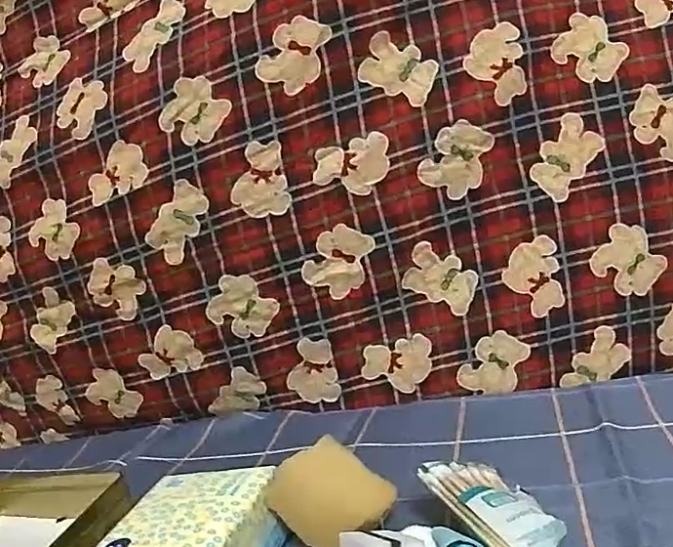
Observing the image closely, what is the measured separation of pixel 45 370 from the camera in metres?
0.67

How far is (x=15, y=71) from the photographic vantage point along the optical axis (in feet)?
2.06

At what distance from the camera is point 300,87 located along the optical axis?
548 mm

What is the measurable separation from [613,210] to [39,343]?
25.16 inches

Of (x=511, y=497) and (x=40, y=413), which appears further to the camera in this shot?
(x=40, y=413)

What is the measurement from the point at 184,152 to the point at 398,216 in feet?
0.71

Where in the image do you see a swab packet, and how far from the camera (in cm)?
(492, 516), 28.4 cm

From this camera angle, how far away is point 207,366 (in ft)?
2.06

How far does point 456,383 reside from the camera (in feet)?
1.93

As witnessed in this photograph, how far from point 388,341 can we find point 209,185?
23.7 cm

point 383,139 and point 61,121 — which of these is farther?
point 61,121

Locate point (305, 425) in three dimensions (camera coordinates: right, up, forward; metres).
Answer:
(-0.031, -0.146, 0.570)

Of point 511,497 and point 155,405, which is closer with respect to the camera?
point 511,497

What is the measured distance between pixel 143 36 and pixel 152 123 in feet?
0.33

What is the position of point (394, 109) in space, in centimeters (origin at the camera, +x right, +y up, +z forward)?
(5.0, 15.4, 54.6)

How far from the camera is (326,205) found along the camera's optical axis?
22.49 inches

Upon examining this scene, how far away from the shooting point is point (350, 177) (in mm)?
562

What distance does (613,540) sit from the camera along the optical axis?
0.967 feet
